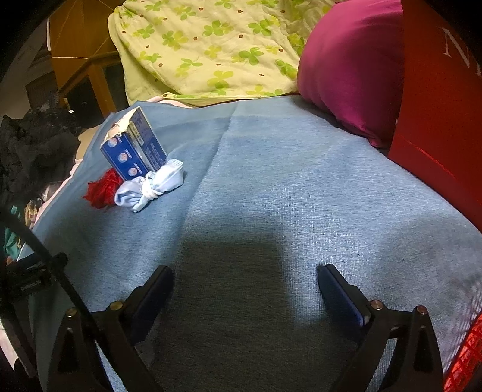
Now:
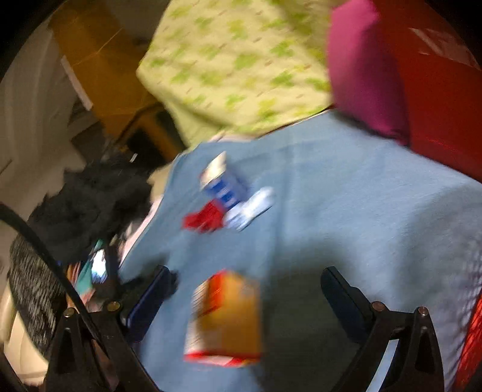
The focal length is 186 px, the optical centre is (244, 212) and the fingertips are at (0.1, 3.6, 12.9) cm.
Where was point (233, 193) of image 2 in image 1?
[137, 161]
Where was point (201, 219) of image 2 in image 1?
[98, 190]
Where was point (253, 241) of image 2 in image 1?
[149, 227]
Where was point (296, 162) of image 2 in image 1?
[232, 135]
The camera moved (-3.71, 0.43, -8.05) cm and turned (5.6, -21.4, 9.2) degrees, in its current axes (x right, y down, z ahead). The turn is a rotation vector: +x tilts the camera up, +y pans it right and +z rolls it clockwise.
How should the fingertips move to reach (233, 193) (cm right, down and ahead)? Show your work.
Match in image 1: (137, 161)
Lens distortion: too large to triangulate
Estimated depth: about 30.4 cm
Right of the camera = (x - centre x) * depth / focal length = (233 - 244) * 30.4 / 186 = -1.8 cm
Down from the camera = (y - centre y) * depth / focal length = (193 - 212) * 30.4 / 186 = -3.1 cm
From the fingertips = (right, down, depth) - fingertips = (-1.8, -3.1, 30.4) - (0.1, 3.6, 12.9) = (-1.9, -6.7, 17.5) cm
Between the fingers? no
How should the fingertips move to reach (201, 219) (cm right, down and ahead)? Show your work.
Match in image 1: (98, 190)
Lens distortion: too large to triangulate
Estimated depth: about 34.2 cm
Right of the camera: about -8.1 cm
Down from the camera: about 1.3 cm
From the fingertips = (right, down, depth) - fingertips = (-8.1, 1.3, 34.2) - (0.1, 3.6, 12.9) = (-8.2, -2.3, 21.3) cm
Between the fingers? no
